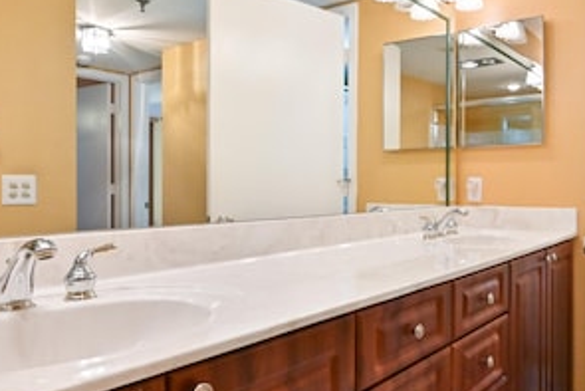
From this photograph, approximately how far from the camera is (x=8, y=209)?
3.68 ft

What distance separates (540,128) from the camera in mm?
2102

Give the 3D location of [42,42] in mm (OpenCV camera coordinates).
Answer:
(-502, -318, 1171)

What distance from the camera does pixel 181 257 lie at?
1312 millimetres

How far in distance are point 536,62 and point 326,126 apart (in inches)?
43.1

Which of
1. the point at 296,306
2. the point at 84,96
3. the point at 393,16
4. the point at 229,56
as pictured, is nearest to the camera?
the point at 296,306

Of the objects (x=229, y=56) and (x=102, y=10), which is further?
(x=229, y=56)

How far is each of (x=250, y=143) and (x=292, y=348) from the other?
33.3 inches

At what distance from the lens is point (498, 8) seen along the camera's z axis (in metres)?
2.25

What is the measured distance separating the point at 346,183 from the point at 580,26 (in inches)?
50.2

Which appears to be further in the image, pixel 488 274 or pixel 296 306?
pixel 488 274

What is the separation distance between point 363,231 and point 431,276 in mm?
702

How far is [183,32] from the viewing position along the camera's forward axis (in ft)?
4.59

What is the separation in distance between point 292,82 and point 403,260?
0.70 m

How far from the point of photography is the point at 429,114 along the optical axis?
2249mm

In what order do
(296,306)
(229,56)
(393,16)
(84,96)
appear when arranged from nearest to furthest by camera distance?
(296,306) < (84,96) < (229,56) < (393,16)

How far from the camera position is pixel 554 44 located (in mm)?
2080

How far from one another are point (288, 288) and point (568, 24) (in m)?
1.83

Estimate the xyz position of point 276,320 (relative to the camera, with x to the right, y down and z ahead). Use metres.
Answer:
(-0.02, 0.20, 0.81)

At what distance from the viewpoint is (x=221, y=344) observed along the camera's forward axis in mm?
723

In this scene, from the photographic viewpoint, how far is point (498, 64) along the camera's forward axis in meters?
2.25

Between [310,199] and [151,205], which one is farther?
[310,199]

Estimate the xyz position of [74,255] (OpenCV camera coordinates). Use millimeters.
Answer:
(-437, 126, 1148)
